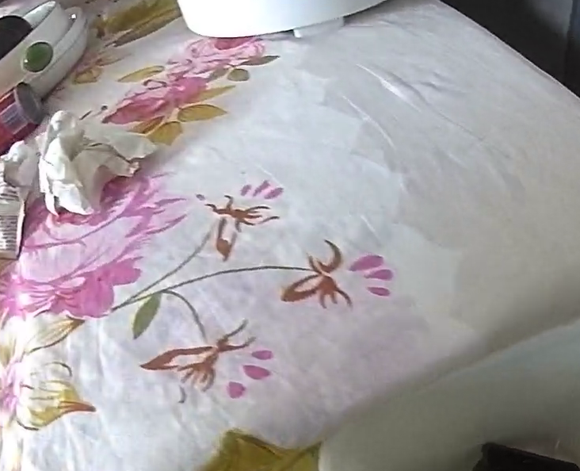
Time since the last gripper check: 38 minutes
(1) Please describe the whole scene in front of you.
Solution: I'm looking down at a surface covered with a pale cloth printed with pink flowers and green and brown leaves. A few items are gathered at the left, including something white and crumpled and a reddish object, and the base of a white object shows at the top. The right side of the cloth is mostly plain and empty.
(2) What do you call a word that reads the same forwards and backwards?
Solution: A word that reads the same both ways is called a palindrome.
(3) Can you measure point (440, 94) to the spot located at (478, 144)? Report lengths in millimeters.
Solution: 57 millimetres.
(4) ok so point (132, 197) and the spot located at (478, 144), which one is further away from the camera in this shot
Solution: Point (132, 197).
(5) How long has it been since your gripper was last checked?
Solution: It has been 38 minutes since my gripper was last checked.
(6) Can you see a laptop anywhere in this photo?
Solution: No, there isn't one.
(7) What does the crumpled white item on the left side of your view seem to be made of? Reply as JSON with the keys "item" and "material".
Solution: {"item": "crumpled white item", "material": "thin paper or tissue"}
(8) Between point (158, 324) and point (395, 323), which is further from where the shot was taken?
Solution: Point (158, 324).
